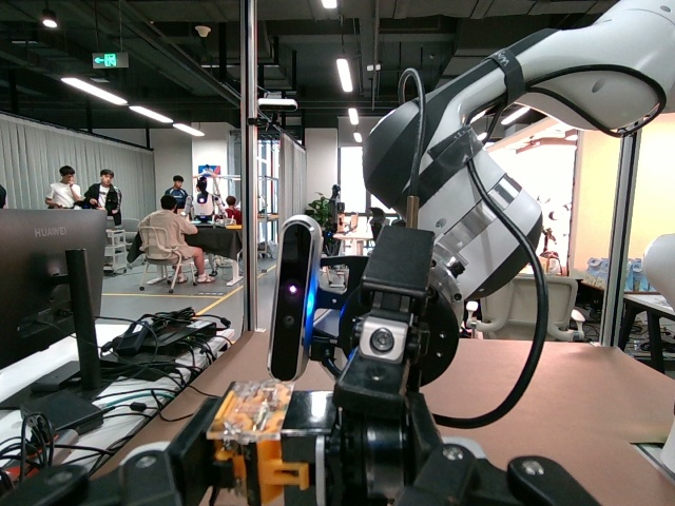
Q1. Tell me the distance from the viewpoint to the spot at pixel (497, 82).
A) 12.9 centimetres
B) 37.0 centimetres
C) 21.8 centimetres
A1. B) 37.0 centimetres

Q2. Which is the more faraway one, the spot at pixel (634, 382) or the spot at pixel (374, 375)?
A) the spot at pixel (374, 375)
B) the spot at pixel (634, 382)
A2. B) the spot at pixel (634, 382)

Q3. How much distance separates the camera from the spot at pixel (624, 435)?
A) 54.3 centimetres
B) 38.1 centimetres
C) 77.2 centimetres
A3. C) 77.2 centimetres

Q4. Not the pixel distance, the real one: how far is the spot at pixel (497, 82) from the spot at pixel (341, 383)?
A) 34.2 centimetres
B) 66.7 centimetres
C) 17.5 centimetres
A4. A) 34.2 centimetres

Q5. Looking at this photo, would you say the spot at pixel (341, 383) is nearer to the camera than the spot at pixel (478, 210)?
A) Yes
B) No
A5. A) Yes

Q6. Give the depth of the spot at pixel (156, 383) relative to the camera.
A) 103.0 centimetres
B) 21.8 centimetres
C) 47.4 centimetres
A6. A) 103.0 centimetres

